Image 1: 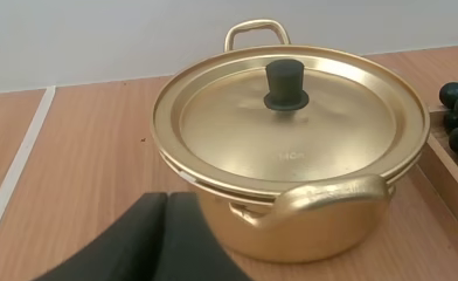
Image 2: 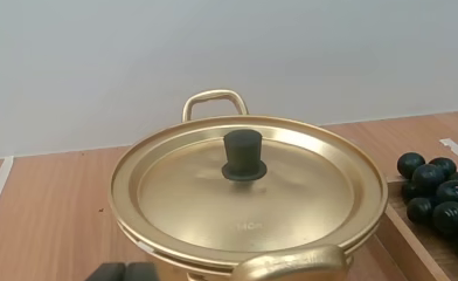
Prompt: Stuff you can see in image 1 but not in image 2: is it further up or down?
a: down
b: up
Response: a

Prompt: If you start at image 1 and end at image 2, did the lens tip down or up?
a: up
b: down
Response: a

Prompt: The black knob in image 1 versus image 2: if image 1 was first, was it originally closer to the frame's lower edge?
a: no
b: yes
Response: a

